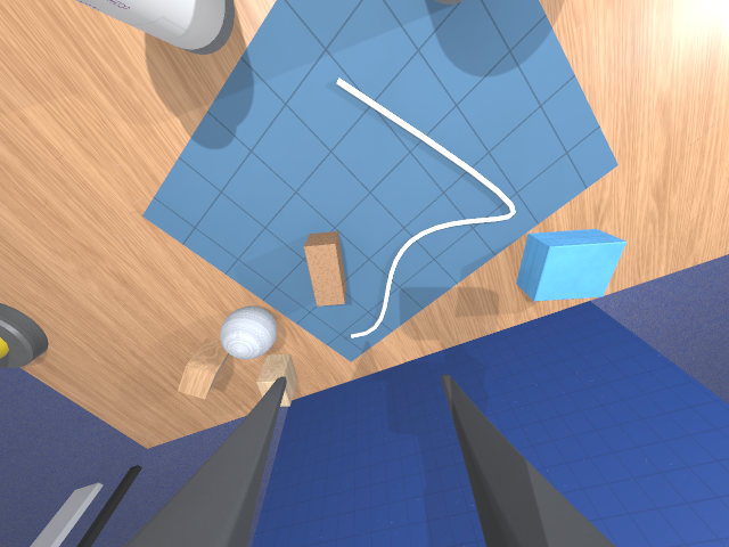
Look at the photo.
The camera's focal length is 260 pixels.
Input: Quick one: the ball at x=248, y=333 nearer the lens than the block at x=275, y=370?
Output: Yes
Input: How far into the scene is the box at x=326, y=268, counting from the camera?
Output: 24.4 cm
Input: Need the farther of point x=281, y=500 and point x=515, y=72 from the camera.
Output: Point x=281, y=500
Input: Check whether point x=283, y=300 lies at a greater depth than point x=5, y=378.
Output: No
